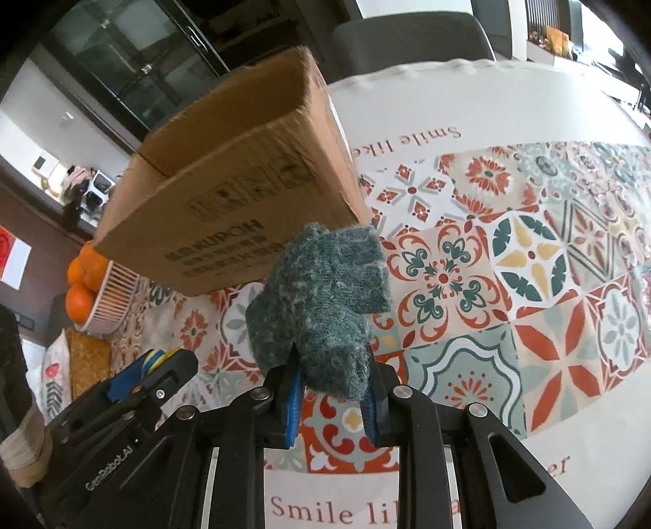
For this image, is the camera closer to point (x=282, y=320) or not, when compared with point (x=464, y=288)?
yes

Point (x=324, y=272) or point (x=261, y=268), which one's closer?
point (x=324, y=272)

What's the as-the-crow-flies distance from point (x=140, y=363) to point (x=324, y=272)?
roughly 15.8 centimetres

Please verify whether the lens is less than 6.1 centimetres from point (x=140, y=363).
no

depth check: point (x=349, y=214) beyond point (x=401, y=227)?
no

